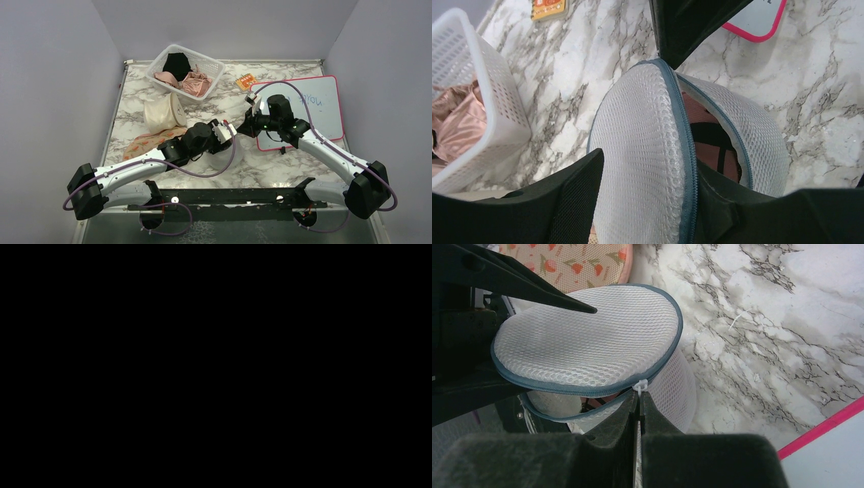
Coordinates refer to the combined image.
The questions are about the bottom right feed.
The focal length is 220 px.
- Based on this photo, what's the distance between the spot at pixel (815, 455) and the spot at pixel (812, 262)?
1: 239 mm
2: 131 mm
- 1
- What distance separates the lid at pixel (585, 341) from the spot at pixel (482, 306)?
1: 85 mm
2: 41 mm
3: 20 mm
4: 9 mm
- 1
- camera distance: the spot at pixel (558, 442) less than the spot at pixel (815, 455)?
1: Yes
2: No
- 1
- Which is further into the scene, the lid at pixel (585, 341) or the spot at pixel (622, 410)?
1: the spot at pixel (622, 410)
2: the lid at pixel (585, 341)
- 2
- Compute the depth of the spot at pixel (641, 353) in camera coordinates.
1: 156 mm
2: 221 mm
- 1
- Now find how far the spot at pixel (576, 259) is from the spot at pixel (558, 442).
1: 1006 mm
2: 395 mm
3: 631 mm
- 2
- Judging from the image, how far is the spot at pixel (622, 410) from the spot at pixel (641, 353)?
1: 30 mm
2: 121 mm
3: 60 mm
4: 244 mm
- 3
